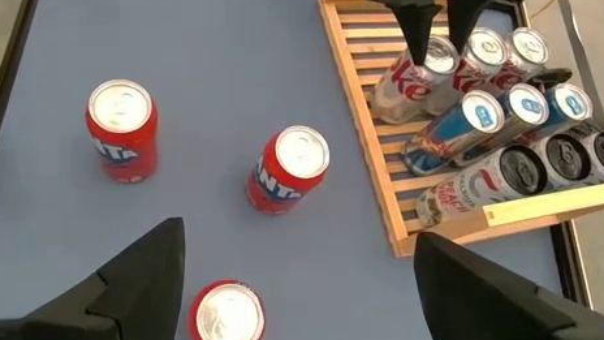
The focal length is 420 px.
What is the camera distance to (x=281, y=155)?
399 mm

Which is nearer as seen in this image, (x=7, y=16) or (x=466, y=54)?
(x=466, y=54)

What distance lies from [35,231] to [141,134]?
0.165m

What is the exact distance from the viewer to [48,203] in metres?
0.429

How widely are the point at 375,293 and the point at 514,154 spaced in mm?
215

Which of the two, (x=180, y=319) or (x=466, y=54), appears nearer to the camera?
(x=180, y=319)

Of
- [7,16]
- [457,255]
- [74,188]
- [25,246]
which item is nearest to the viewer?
[457,255]

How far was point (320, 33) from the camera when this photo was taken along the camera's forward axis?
0.623 m

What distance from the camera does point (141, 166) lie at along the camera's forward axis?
1.403 ft

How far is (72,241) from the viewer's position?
42.3cm

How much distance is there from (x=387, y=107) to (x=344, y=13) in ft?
0.572

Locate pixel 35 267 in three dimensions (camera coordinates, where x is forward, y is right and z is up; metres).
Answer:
(0.404, -0.266, -0.098)

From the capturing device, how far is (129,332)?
0.172 ft

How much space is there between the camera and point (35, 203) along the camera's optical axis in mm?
425

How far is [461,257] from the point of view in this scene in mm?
98

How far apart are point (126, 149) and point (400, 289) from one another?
0.350 meters

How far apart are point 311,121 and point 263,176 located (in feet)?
0.525

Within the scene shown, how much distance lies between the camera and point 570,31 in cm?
218.0

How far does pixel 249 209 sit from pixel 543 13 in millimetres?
2222

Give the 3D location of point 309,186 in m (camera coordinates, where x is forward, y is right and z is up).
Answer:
(0.413, 0.006, -0.016)

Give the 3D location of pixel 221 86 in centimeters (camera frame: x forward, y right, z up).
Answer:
(54.2, -10.3, 10.7)

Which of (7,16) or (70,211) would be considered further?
(7,16)

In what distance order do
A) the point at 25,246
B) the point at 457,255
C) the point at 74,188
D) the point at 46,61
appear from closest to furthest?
the point at 457,255, the point at 25,246, the point at 74,188, the point at 46,61
